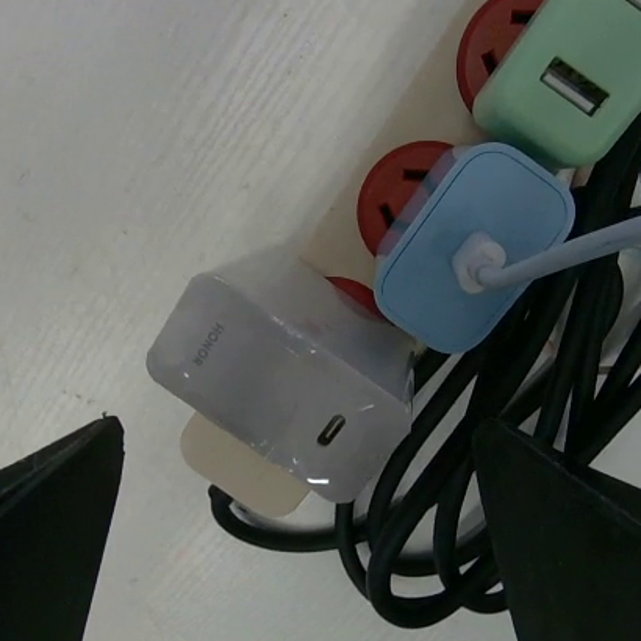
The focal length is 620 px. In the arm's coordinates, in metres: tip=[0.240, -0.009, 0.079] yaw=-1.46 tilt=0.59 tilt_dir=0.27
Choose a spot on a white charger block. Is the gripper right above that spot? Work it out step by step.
White charger block: pixel (271, 352)
Spot straight below the gripper: (297, 435)
Offset right in the picture ≈ -0.004 m
Offset up in the picture ≈ 0.025 m
Picture right, in the arm's axes = (cos(yaw), sin(yaw)) = (cos(-1.46), sin(-1.46)) = (0.111, -0.994)
Picture up, in the arm's axes = (-sin(yaw), cos(yaw)) = (0.994, 0.111)
Move = offset right × picture right + offset up × picture up = -0.004 × (0.111, -0.994) + 0.025 × (0.994, 0.111) = (0.024, 0.007) m
New position = tip + move = (0.240, -0.009) + (0.024, 0.007) = (0.264, -0.002) m
Length of the move = √(0.024² + 0.007²) = 0.025 m
Lined up (within 0.02 m)? 0.025 ≥ 0.02, so no
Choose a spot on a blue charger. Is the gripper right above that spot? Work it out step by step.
Blue charger: pixel (487, 188)
Spot straight below the gripper: (297, 435)
Offset right in the picture ≈ 0.039 m
Offset up in the picture ≈ 0.058 m
Picture right, in the arm's axes = (cos(yaw), sin(yaw)) = (cos(-1.46), sin(-1.46)) = (0.111, -0.994)
Picture up, in the arm's axes = (-sin(yaw), cos(yaw)) = (0.994, 0.111)
Move = offset right × picture right + offset up × picture up = 0.039 × (0.111, -0.994) + 0.058 × (0.994, 0.111) = (0.062, -0.032) m
New position = tip + move = (0.240, -0.009) + (0.062, -0.032) = (0.302, -0.041) m
Length of the move = √(0.062² + (-0.032)²) = 0.070 m
Lined up (within 0.02 m)? 0.070 ≥ 0.02, so no
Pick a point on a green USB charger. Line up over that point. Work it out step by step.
Green USB charger: pixel (608, 38)
Spot straight below the gripper: (297, 435)
Offset right in the picture ≈ 0.057 m
Offset up in the picture ≈ 0.084 m
Picture right, in the arm's axes = (cos(yaw), sin(yaw)) = (cos(-1.46), sin(-1.46)) = (0.111, -0.994)
Picture up, in the arm's axes = (-sin(yaw), cos(yaw)) = (0.994, 0.111)
Move = offset right × picture right + offset up × picture up = 0.057 × (0.111, -0.994) + 0.084 × (0.994, 0.111) = (0.090, -0.047) m
New position = tip + move = (0.240, -0.009) + (0.090, -0.047) = (0.330, -0.056) m
Length of the move = √(0.090² + (-0.047)²) = 0.102 m
Lined up to begin with (within 0.02 m)? 0.102 ≥ 0.02, so no
